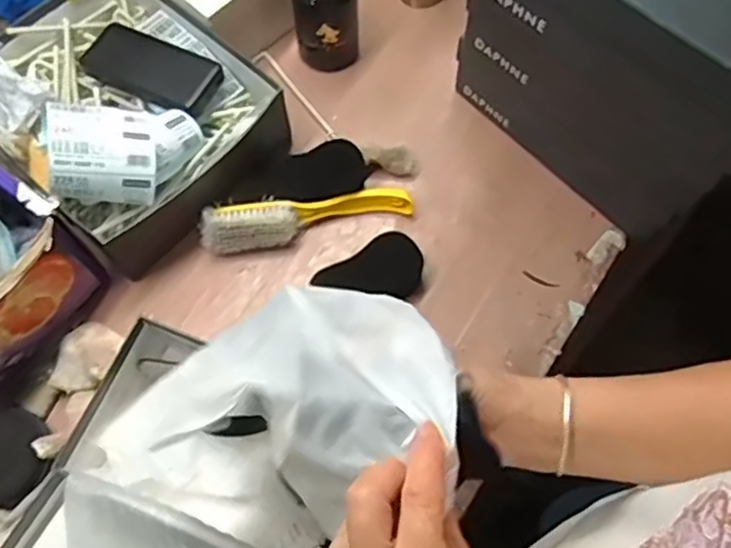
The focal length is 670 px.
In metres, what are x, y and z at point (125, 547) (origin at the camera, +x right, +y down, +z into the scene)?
(-0.215, 0.245, 0.600)

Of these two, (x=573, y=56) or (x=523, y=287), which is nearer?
(x=573, y=56)

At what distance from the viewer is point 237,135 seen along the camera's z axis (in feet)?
2.348

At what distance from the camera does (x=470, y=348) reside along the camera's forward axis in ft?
2.328

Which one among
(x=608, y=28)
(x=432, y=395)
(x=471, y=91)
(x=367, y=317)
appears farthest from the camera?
(x=471, y=91)

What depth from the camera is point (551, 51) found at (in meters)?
0.621

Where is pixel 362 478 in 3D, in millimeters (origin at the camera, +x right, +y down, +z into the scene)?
(-2, 94, 310)

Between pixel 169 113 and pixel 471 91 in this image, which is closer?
pixel 169 113

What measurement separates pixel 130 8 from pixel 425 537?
2.570 ft

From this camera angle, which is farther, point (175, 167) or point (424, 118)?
point (424, 118)

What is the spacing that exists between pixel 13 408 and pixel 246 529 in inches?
10.61

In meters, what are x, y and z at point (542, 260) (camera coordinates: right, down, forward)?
(0.192, -0.015, 0.739)

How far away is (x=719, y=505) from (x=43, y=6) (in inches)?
32.97

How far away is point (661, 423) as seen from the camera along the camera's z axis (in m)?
0.396

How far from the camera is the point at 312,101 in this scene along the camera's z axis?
84.3 cm

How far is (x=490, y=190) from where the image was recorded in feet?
2.528

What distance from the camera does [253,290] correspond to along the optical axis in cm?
73.5

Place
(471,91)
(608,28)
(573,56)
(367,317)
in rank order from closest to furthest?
(367,317) < (608,28) < (573,56) < (471,91)

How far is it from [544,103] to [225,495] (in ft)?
1.641

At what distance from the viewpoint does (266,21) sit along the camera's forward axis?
0.858 m

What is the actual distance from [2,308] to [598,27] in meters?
0.577

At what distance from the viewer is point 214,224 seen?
718mm

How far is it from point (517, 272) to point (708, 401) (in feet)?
1.154
